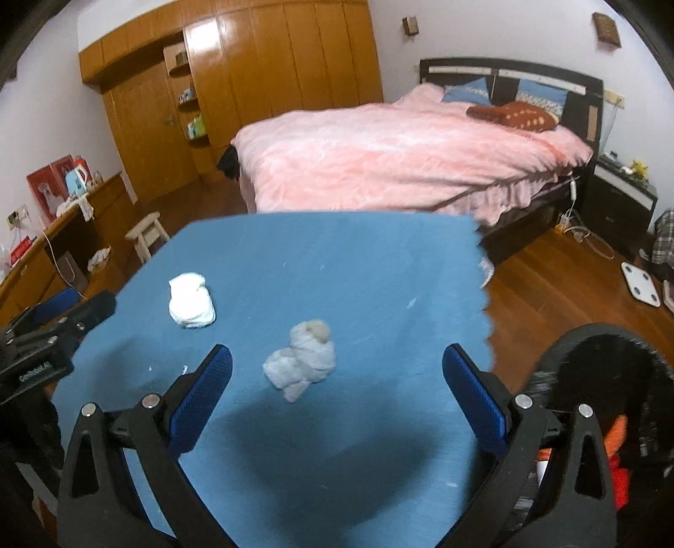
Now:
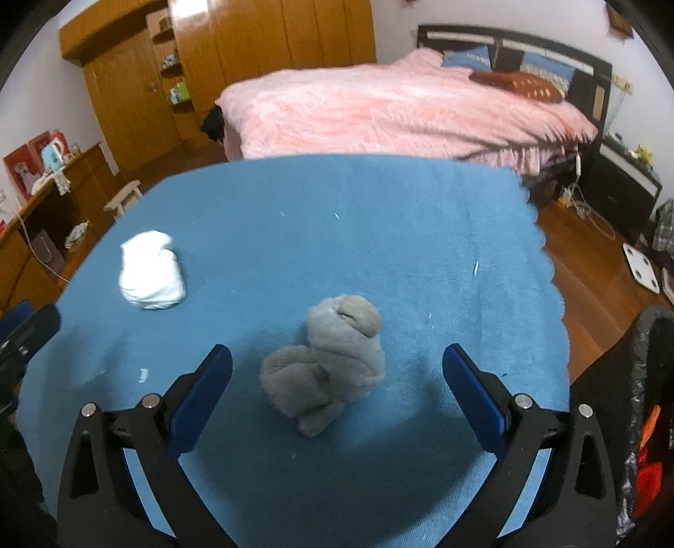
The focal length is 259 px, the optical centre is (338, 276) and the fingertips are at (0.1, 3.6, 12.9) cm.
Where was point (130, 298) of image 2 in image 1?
[176, 319]
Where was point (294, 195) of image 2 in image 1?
[293, 249]
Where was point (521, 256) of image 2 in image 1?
[453, 292]
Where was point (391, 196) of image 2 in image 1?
[364, 246]
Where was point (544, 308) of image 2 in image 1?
[465, 330]
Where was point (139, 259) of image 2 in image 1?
[182, 292]
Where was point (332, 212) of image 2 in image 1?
[319, 258]
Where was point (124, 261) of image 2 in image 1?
[171, 294]
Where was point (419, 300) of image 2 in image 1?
[369, 323]
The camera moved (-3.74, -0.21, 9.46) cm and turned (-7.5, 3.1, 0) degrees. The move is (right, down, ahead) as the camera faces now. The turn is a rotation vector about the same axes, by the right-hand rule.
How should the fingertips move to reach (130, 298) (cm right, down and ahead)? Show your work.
Same point in image 1: (176, 319)
Lens distortion: too large to triangulate
Estimated depth: about 15.7 cm
Right of the camera: about -16.7 cm
Down from the camera: about 1.7 cm
From the fingertips = (right, down, depth) - fingertips = (-16.7, 1.7, 15.7) - (0.1, 3.6, 12.9) = (-16.8, -1.9, 2.8) cm
Is that point where the fingertips would close? no
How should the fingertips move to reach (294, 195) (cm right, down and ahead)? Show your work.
Same point in image 1: (293, 249)
Lens distortion: too large to triangulate
Estimated depth: about 25.9 cm
Right of the camera: about -4.6 cm
Down from the camera: about -8.5 cm
From the fingertips = (right, down, depth) - fingertips = (-4.6, -8.5, 25.9) - (0.1, 3.6, 12.9) = (-4.7, -12.1, 13.0) cm
Is that point where the fingertips would close? no
